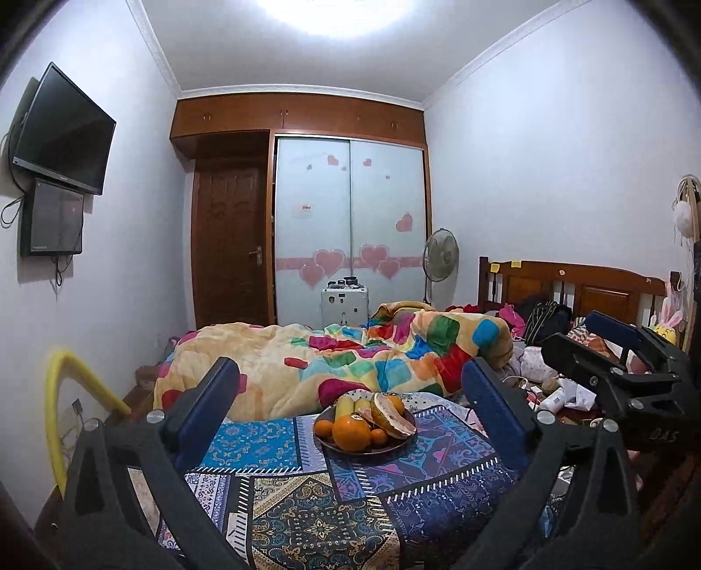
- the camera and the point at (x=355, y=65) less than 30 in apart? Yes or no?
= no
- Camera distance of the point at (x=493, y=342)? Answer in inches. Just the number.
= 32.0
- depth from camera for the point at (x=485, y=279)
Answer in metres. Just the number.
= 1.823
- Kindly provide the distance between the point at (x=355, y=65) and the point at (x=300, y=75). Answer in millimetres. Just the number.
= 516
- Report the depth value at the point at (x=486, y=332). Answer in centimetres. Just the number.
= 82.3
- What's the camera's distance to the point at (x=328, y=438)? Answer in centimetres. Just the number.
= 42.5
